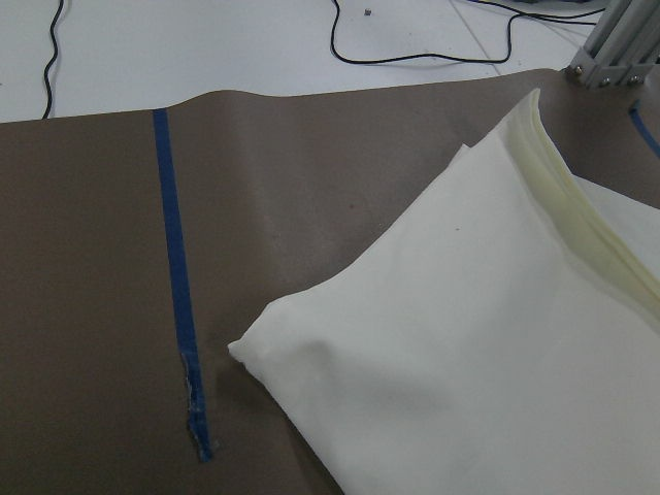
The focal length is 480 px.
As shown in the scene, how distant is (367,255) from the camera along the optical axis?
31.4 centimetres

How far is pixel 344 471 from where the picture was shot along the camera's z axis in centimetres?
24.2

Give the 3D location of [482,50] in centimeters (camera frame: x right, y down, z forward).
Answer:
(20.2, -26.7, 63.8)

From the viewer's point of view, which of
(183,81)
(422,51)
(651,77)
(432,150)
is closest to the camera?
(432,150)

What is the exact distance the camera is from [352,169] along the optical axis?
0.355m

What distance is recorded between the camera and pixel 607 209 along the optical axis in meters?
0.358

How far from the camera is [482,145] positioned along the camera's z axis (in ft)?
1.240

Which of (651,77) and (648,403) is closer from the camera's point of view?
(648,403)

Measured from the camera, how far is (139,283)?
0.287 m

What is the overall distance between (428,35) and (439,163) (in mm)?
355

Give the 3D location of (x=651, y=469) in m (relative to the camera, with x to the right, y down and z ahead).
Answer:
(0.175, 0.119, 0.259)

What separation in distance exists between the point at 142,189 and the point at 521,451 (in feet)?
0.926

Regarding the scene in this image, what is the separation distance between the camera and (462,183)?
1.171 feet

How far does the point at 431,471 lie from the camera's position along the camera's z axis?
24.7 centimetres

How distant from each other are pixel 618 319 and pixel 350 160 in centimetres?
21.1

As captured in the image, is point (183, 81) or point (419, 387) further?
point (183, 81)

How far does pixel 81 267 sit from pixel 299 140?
0.174 metres

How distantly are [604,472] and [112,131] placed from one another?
380mm

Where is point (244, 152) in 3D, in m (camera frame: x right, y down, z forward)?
(-0.063, -0.072, 0.352)

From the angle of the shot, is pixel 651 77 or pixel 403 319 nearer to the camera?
pixel 403 319

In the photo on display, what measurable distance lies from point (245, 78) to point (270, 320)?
0.368m

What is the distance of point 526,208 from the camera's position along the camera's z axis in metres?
0.353

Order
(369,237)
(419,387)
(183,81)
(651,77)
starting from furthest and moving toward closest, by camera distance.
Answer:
1. (183,81)
2. (651,77)
3. (369,237)
4. (419,387)
